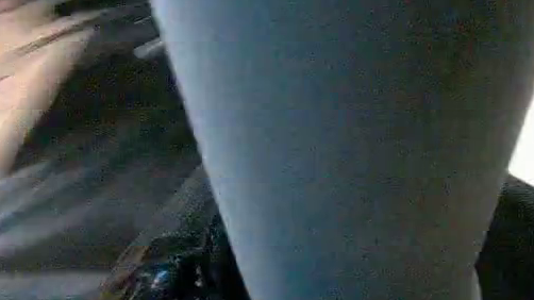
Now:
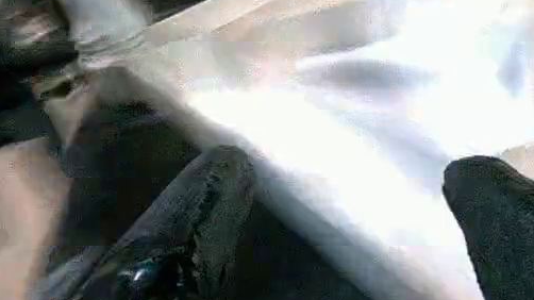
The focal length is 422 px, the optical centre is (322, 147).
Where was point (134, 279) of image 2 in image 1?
on the gripper
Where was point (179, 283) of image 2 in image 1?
on the gripper
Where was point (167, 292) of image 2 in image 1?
on the gripper
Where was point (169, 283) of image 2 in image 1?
on the gripper
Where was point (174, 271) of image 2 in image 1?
on the gripper
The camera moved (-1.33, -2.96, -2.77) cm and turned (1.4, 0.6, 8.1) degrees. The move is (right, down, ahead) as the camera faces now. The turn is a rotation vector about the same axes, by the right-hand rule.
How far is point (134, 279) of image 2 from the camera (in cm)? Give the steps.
Same point in image 1: it moves with the camera, so can't triangulate
Depth ≈ 6.5 cm
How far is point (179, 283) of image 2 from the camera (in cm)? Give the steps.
Same point in image 1: it moves with the camera, so can't triangulate
Depth ≈ 7.0 cm
